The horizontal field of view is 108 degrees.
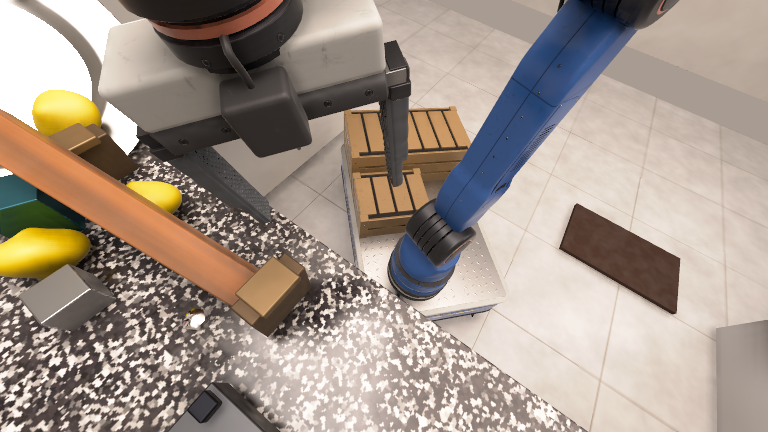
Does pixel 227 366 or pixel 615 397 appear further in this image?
pixel 615 397

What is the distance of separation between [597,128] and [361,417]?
99.87 inches

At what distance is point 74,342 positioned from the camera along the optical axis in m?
0.262

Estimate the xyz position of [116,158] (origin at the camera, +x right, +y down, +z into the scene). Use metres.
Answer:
(-0.319, -0.069, 0.338)

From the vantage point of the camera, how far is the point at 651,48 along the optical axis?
2738mm

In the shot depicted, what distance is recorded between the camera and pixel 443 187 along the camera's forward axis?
0.624 m

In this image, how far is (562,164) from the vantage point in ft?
5.986

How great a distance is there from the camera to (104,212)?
25.4 centimetres

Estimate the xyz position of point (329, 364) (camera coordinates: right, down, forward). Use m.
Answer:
(-0.053, 0.145, 0.276)

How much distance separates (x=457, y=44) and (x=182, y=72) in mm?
2842

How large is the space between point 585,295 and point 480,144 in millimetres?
1268

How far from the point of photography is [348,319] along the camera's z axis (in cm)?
29.9

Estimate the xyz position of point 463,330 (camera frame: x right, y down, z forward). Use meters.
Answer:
(0.340, 0.490, 1.214)

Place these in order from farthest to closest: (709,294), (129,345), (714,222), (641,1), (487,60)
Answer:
1. (487,60)
2. (714,222)
3. (709,294)
4. (641,1)
5. (129,345)

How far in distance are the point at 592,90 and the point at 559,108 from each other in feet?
8.382

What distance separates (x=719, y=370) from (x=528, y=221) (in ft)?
3.221

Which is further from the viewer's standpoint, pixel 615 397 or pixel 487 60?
pixel 487 60

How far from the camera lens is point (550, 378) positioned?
45.43 inches

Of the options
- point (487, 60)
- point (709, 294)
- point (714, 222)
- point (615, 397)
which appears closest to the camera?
point (615, 397)

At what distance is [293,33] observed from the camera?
0.410 feet

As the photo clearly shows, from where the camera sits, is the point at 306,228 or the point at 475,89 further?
the point at 475,89

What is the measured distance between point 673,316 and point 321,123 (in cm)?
196.8

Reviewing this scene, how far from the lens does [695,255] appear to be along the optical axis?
1.564m
